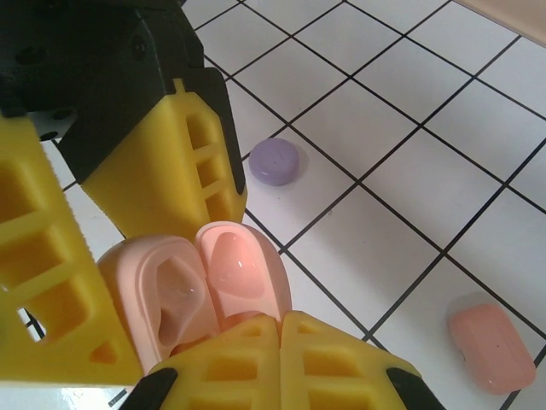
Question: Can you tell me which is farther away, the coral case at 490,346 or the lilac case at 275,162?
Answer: lilac case

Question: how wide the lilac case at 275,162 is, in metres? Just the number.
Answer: 0.048

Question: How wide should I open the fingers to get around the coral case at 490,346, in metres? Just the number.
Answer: 0.045

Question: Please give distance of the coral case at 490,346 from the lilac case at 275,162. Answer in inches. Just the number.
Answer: 8.9

